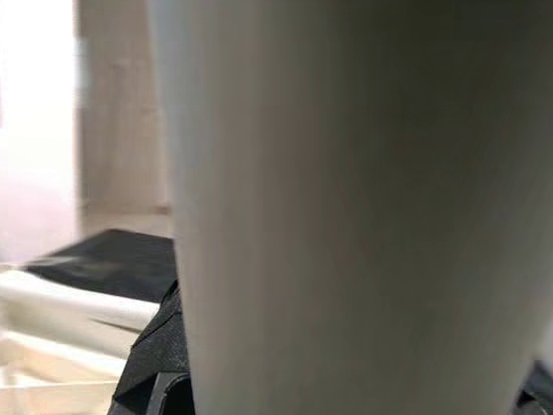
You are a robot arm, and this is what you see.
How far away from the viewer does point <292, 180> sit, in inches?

2 in

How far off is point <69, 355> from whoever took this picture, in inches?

15 in

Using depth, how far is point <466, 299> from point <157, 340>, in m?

0.05 m

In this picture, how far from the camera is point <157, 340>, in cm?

7 cm

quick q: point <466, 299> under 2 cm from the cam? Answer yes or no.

No

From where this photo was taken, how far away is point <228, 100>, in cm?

5 cm

